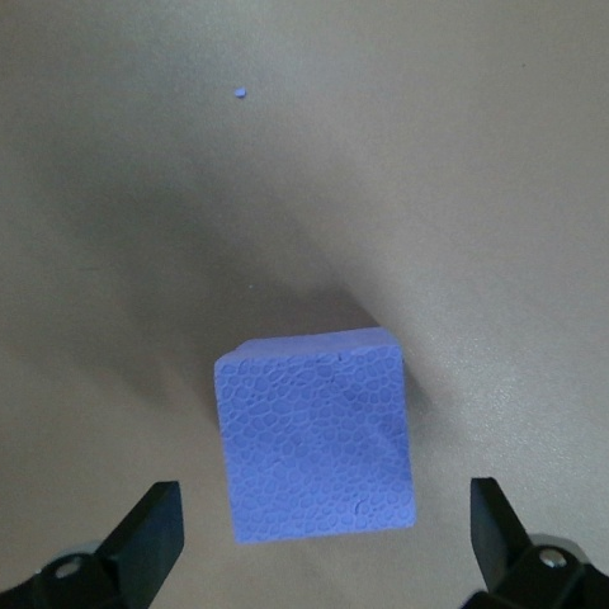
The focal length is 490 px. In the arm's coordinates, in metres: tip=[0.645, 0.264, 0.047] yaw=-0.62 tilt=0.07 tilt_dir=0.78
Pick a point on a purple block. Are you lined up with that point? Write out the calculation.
Purple block: at (316, 434)
Where the gripper would land: (327, 485)
Offset right in the picture ≈ -0.003 m
Offset up in the picture ≈ 0.019 m
Picture right, in the arm's axes = (cos(yaw), sin(yaw)) = (cos(-0.62), sin(-0.62)) = (0.814, -0.581)
Picture up, in the arm's axes = (-sin(yaw), cos(yaw)) = (0.581, 0.814)
Move = offset right · picture right + offset up · picture up = -0.003 · (0.814, -0.581) + 0.019 · (0.581, 0.814) = (0.009, 0.017) m
New position = tip + move = (0.645, 0.264) + (0.009, 0.017) = (0.654, 0.281) m
Length of the move = √(0.009² + 0.017²) = 0.019 m
Lined up (within 0.02 m)? 0.019 < 0.02, so yes
